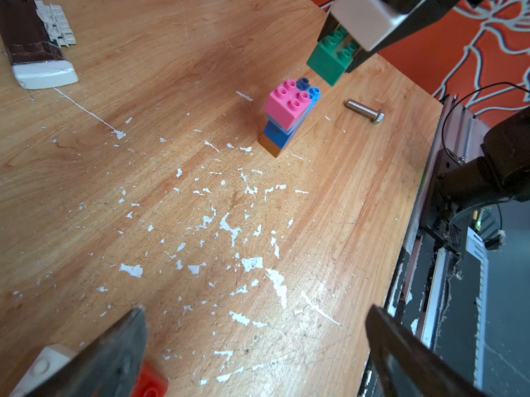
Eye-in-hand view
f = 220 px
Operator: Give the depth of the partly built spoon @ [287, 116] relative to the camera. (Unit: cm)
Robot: 21.7
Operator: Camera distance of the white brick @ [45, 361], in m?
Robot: 0.145
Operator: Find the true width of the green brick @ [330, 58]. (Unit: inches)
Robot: 1.0
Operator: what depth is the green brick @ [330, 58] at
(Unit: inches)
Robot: 6.2
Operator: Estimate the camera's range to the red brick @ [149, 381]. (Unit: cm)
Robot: 15.5
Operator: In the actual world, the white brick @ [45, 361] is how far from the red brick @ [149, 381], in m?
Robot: 0.067
